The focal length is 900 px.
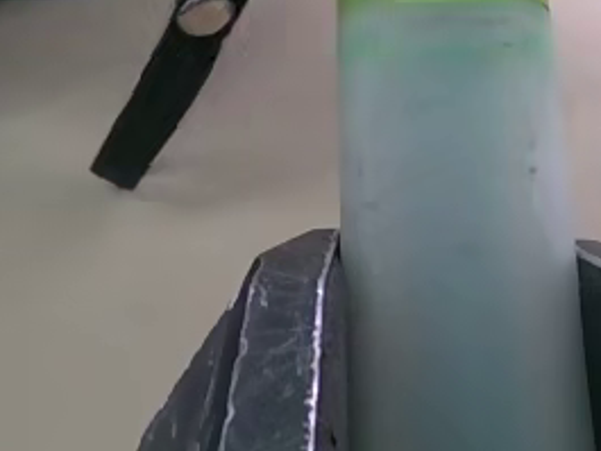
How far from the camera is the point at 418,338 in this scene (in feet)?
0.267

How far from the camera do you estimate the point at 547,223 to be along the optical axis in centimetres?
8.6

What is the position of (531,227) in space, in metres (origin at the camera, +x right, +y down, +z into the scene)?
(0.022, 0.000, 0.085)

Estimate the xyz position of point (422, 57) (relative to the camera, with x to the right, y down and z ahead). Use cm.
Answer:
(1.2, -1.7, 8.9)

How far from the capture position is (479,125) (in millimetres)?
86

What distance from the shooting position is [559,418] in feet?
0.262

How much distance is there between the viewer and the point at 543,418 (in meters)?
0.079

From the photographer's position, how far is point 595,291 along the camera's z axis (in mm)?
82

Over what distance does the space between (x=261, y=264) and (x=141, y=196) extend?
8.2cm

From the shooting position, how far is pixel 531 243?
0.276ft

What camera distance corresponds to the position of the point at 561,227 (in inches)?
3.42

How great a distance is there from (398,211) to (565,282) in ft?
0.057

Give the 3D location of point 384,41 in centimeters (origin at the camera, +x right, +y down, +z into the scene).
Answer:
(0.9, -1.9, 9.1)

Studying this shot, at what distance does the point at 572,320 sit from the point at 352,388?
2.2cm

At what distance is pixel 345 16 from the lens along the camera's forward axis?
0.096 meters
